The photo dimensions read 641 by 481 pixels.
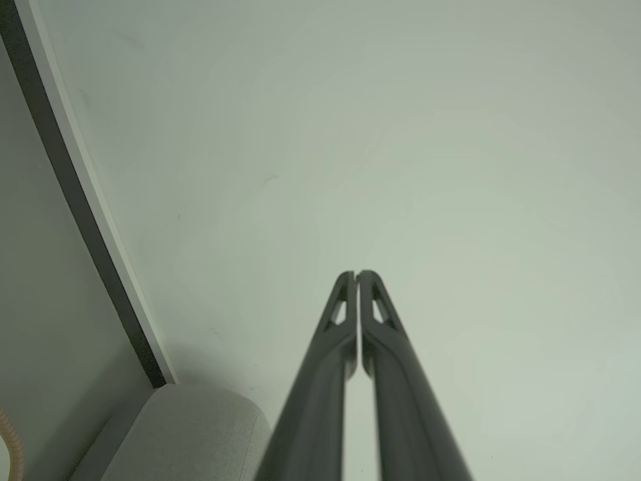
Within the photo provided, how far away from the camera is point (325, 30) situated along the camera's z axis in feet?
1.50

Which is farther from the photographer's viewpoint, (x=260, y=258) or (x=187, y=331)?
(x=187, y=331)

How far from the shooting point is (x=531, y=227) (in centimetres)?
56.0

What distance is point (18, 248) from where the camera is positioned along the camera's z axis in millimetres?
525

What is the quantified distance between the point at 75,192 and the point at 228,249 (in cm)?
27.9

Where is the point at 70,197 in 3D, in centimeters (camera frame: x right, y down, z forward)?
(-44.6, -7.7, 61.1)

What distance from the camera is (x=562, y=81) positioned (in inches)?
17.77

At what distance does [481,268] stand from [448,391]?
36.8 centimetres

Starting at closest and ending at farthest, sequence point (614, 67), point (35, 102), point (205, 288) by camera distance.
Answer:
1. point (614, 67)
2. point (35, 102)
3. point (205, 288)

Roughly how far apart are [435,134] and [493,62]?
0.409 ft

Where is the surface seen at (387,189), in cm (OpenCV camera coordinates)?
(11.6, -8.8, 55.5)

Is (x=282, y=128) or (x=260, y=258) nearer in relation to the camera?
(x=282, y=128)

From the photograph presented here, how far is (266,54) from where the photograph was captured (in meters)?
0.48

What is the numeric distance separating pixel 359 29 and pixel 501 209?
1.209 ft

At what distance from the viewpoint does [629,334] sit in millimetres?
635

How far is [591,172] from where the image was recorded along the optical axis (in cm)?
50.2

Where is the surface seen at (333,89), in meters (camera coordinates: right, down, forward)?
(0.020, -0.225, 0.491)

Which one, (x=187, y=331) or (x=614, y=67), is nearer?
(x=614, y=67)

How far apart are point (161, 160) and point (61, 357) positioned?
1.300ft

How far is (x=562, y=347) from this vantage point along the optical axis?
0.68 metres

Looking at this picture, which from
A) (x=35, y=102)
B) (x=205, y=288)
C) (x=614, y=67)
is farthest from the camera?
(x=205, y=288)

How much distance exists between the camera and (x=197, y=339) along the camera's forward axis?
0.76 meters

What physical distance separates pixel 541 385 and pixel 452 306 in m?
0.36
